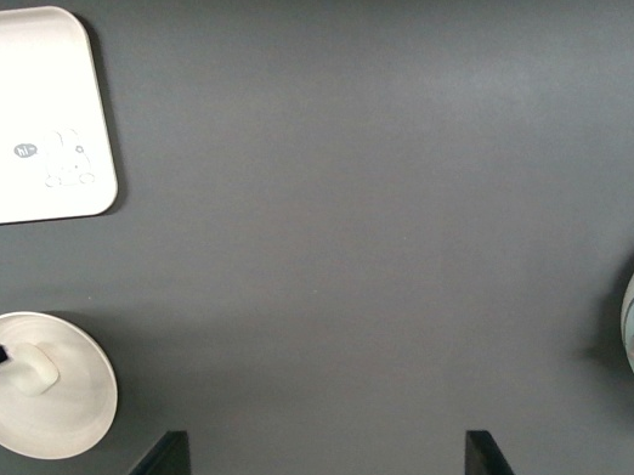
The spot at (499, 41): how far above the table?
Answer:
0.0 cm.
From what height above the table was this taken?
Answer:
55.5 cm.
